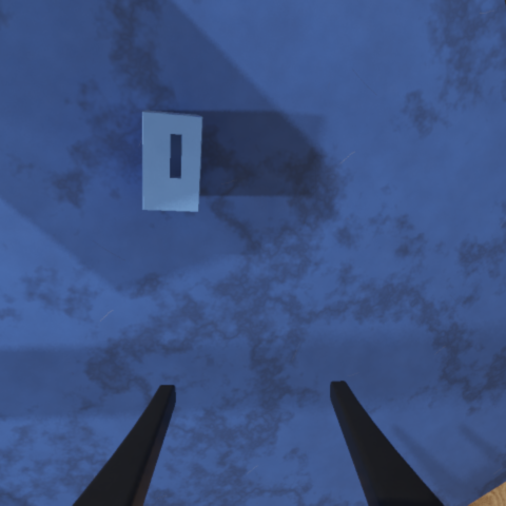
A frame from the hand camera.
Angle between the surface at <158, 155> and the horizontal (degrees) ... 0°
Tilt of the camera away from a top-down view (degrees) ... 24°
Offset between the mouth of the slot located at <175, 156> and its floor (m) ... 0.01 metres
